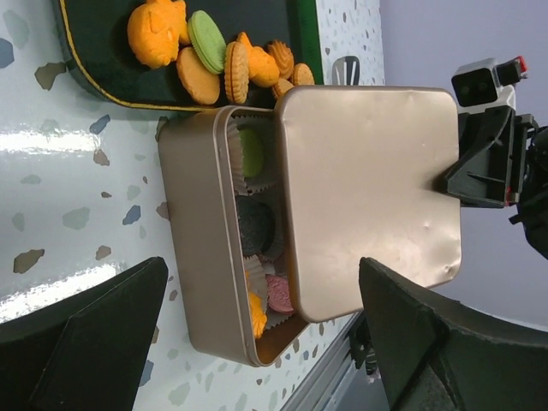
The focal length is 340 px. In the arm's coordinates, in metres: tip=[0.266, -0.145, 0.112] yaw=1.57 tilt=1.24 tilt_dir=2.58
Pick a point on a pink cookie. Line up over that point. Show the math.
Pink cookie: at (278, 286)
Going straight down, the gripper lands at: (120, 255)
Gap right in the image: about 0.151 m
Gap up in the image: about -0.036 m
Image right, in the arm's axes = (cos(yaw), sin(yaw)) = (cos(1.57), sin(1.57)) = (0.001, 1.000)
Image up, in the arm's axes = (-sin(yaw), cos(yaw)) = (-1.000, 0.001)
Move = gap right * image right + gap up * image up = 0.151 * (0.001, 1.000) + (-0.036) * (-1.000, 0.001) = (0.036, 0.151) m
Target = tip + move = (0.266, -0.145) + (0.036, 0.151) = (0.302, 0.006) m
Distance to move = sqrt(0.036^2 + 0.151^2) = 0.155 m
Already lined up (within 0.02 m)? 0.155 >= 0.02, so no
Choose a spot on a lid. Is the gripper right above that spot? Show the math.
Lid: at (366, 150)
Going straight down, the gripper lands at: (120, 255)
Gap right in the image: about 0.137 m
Gap up in the image: about 0.081 m
Image right, in the arm's axes = (cos(yaw), sin(yaw)) = (cos(1.57), sin(1.57)) = (0.001, 1.000)
Image up, in the arm's axes = (-sin(yaw), cos(yaw)) = (-1.000, 0.001)
Move = gap right * image right + gap up * image up = 0.137 * (0.001, 1.000) + 0.081 * (-1.000, 0.001) = (-0.081, 0.137) m
Target = tip + move = (0.266, -0.145) + (-0.081, 0.137) = (0.185, -0.008) m
Distance to move = sqrt((-0.081)^2 + 0.137^2) = 0.159 m
Lined up (within 0.02 m)? 0.159 >= 0.02, so no
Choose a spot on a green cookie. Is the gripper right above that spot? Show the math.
Green cookie: at (252, 145)
Going straight down, the gripper lands at: (120, 255)
Gap right in the image: about 0.117 m
Gap up in the image: about 0.094 m
Image right, in the arm's axes = (cos(yaw), sin(yaw)) = (cos(1.57), sin(1.57)) = (0.001, 1.000)
Image up, in the arm's axes = (-sin(yaw), cos(yaw)) = (-1.000, 0.001)
Move = gap right * image right + gap up * image up = 0.117 * (0.001, 1.000) + 0.094 * (-1.000, 0.001) = (-0.094, 0.117) m
Target = tip + move = (0.266, -0.145) + (-0.094, 0.117) = (0.172, -0.028) m
Distance to move = sqrt((-0.094)^2 + 0.117^2) = 0.150 m
Lined up (within 0.02 m)? 0.150 >= 0.02, so no
